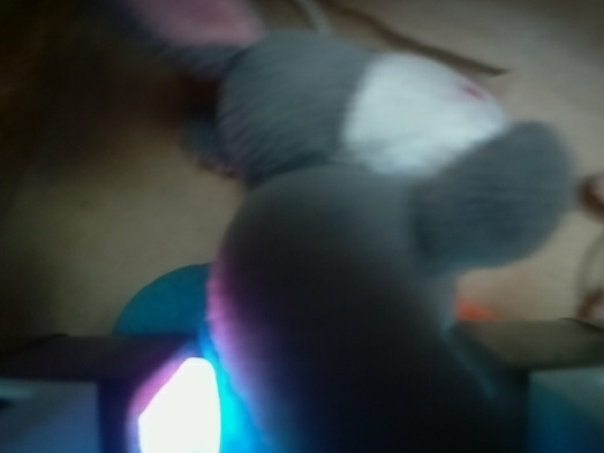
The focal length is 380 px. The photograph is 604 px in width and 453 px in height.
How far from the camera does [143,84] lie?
0.08 m

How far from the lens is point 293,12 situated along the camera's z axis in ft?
0.27

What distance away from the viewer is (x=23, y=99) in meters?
0.08

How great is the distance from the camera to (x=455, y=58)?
0.08m

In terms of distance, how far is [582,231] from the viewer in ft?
0.27

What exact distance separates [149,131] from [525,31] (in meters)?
0.09

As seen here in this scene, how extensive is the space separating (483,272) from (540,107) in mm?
38

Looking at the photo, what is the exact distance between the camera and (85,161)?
0.272 feet

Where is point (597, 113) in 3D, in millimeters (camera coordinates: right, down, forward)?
(65, -25, 80)

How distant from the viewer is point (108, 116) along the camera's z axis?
3.26 inches

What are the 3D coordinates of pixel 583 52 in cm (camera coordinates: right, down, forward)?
(6.1, -3.8, 7.7)

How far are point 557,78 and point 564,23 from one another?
0.038ft

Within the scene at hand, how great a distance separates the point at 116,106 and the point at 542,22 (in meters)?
0.10

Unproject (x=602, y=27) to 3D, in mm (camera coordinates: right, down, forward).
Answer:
(64, -43, 75)

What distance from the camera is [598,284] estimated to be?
3.17 inches

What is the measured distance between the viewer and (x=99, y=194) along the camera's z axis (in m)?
0.08
